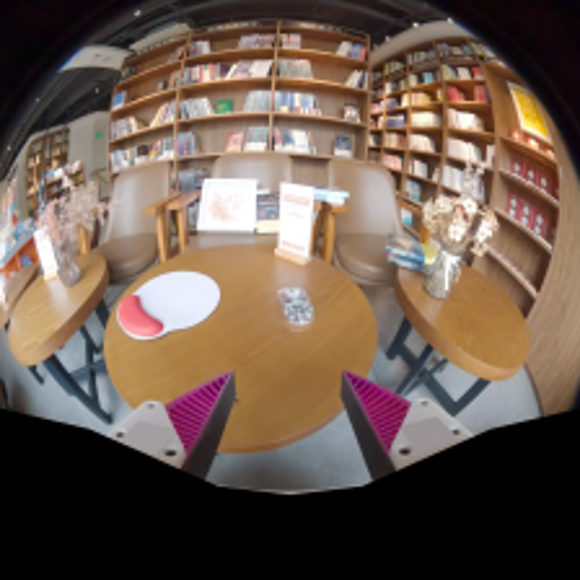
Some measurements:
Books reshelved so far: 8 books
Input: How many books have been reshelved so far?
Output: 8 books
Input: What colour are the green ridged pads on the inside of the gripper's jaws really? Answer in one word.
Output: Magenta
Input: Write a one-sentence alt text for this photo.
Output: A fisheye view of a gripper in front of a round wooden table in a book-lined seating area.
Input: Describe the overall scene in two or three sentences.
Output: A gripper reaches toward a round wooden table in a room that looks like a bookshop or library café. Smaller side tables with vases of dried flowers stand to the left and right, with padded chairs behind. Tall wooden shelves filled with books line the walls.
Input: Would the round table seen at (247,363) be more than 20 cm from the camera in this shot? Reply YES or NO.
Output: YES.
